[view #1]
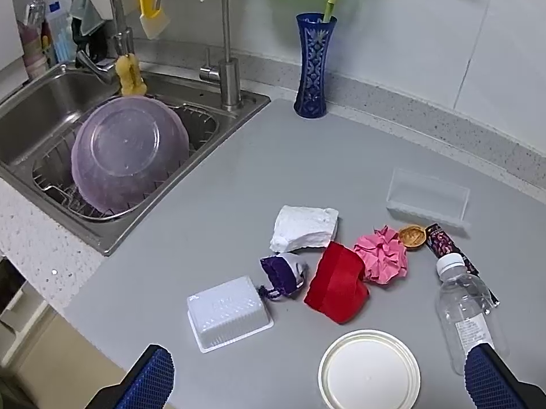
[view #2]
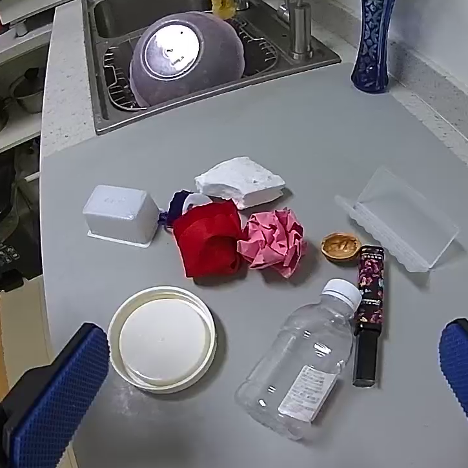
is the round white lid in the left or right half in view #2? left
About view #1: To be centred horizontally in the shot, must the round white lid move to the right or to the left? left
